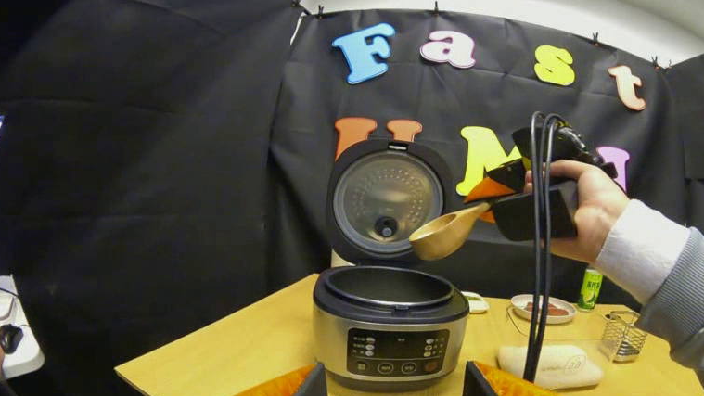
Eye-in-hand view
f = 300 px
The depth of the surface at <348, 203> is fifty-nine centimetres.
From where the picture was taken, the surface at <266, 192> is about one hundred six centimetres away.
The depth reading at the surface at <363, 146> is fifty-seven centimetres.
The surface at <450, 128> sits ninety-eight centimetres from the camera.
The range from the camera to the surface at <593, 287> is fifty-eight centimetres.
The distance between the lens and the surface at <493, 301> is seventy-five centimetres.
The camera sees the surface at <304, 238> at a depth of one hundred five centimetres.
